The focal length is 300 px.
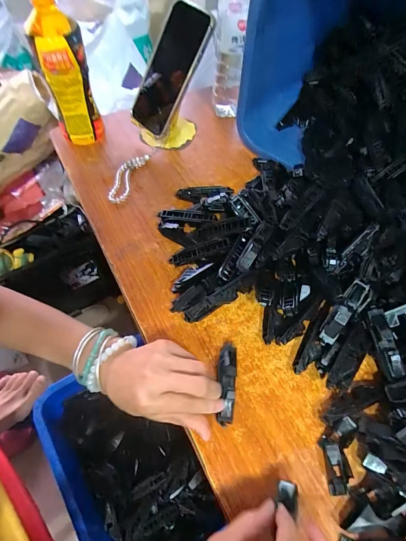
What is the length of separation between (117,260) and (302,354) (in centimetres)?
25.1

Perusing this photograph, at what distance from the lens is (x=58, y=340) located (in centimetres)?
30.6

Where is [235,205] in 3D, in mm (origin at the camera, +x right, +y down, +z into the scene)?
(42, -82, 392)

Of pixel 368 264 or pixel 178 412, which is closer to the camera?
pixel 178 412

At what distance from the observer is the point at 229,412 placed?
287 millimetres

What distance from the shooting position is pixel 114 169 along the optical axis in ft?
1.570

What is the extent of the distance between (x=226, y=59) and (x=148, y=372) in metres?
0.482

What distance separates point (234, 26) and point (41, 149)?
504 millimetres

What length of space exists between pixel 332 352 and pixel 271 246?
13.3cm

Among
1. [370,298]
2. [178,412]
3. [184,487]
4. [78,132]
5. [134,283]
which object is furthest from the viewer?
[184,487]

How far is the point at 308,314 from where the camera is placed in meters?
0.334

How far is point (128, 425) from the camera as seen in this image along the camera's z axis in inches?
23.51

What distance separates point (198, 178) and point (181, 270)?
6.95 inches

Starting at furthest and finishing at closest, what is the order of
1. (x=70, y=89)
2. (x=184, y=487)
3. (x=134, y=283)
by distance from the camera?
(x=184, y=487) → (x=70, y=89) → (x=134, y=283)

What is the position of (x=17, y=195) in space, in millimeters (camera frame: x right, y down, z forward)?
(-538, -215, 868)

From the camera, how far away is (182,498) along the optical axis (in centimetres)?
55.1

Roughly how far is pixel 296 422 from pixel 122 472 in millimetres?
424

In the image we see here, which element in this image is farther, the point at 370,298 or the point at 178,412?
the point at 370,298

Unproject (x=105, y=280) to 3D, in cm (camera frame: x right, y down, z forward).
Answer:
(-29.5, 3.2, 90.2)

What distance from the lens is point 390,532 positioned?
0.245 m

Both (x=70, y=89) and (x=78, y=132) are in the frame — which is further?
(x=78, y=132)

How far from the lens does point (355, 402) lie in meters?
0.289

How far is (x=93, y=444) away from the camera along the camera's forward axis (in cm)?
56.7
